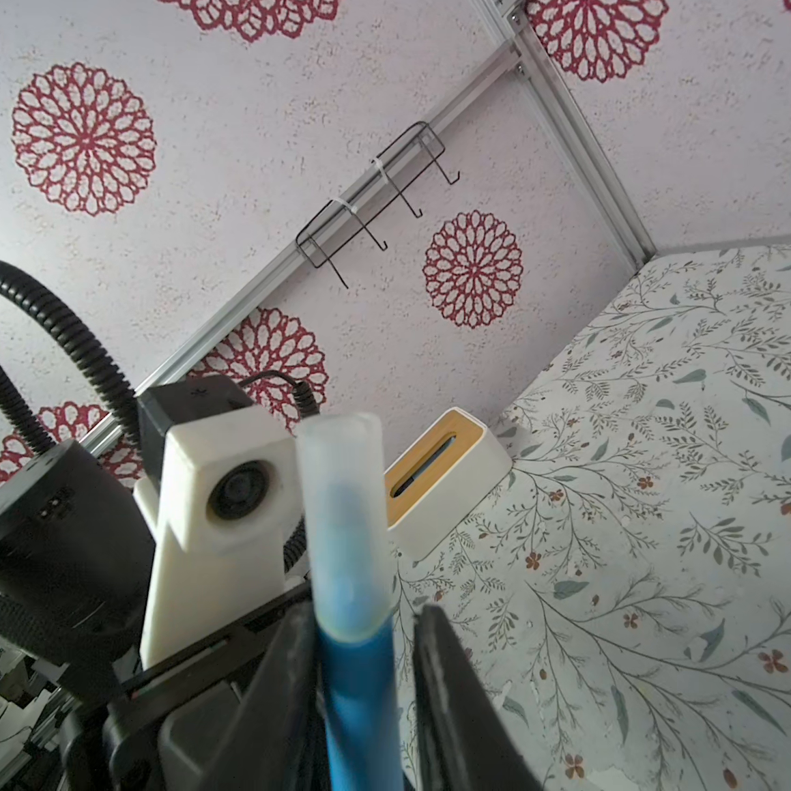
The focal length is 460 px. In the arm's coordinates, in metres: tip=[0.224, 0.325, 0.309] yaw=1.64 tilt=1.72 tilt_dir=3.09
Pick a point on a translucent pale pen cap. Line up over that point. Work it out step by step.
Translucent pale pen cap: at (344, 510)
Spot straight below the gripper: below the image
Offset right in the image: about 0.017 m
Offset up in the image: about -0.006 m (as if seen from straight overhead; perspective puts the point's pixel above the landing spot)
Image right, in the arm's axes = (cos(yaw), sin(yaw)) = (cos(1.64), sin(1.64)) = (-0.069, 0.998)
Image up, in the arm's axes = (-sin(yaw), cos(yaw)) = (-0.998, -0.069)
Move = offset right * image right + offset up * image up = 0.017 * (-0.069, 0.998) + (-0.006) * (-0.998, -0.069) = (0.005, 0.017) m
New position = tip + move = (0.224, 0.325) + (0.005, 0.017) = (0.229, 0.342) m
Length of the move = sqrt(0.005^2 + 0.017^2) = 0.018 m
Lined up to begin with (within 0.02 m)? 0.018 < 0.02, so yes
